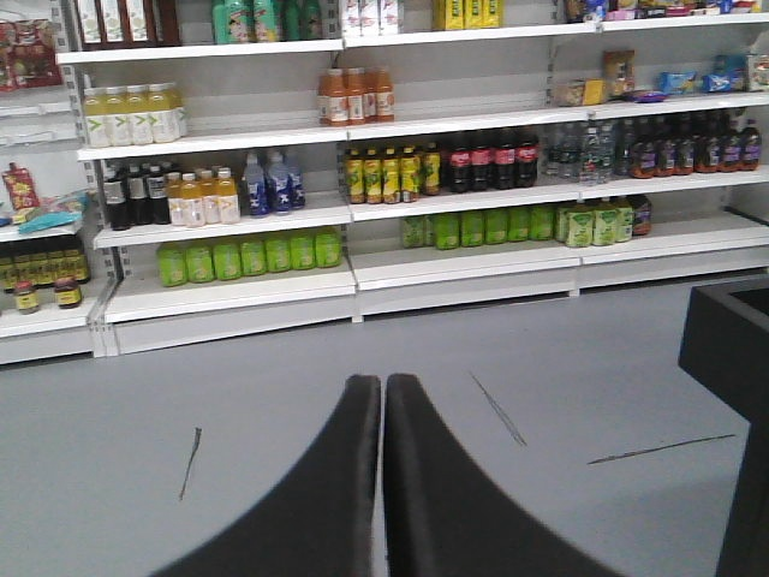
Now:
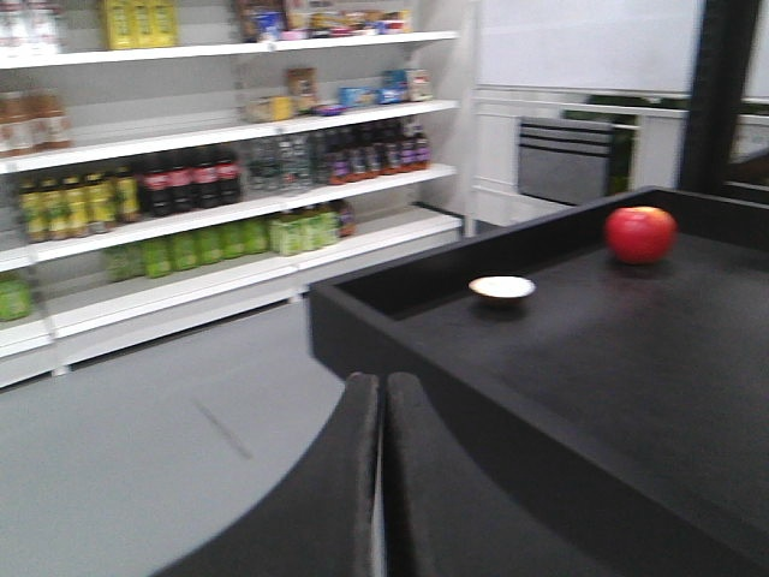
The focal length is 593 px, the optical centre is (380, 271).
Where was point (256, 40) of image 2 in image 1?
[583, 20]
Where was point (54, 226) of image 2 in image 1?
[370, 191]
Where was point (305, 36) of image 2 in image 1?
[635, 16]
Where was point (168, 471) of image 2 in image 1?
hidden
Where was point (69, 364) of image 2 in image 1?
[364, 315]
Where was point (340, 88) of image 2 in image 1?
[661, 73]
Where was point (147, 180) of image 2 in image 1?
[452, 157]
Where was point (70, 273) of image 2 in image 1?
[372, 235]
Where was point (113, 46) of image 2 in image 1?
[446, 26]
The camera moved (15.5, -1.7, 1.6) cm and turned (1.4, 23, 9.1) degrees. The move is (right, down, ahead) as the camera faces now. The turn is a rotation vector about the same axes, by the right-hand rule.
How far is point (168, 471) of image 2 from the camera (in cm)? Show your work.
Match in image 1: hidden, so can't triangulate
Depth ≈ 157.3 cm
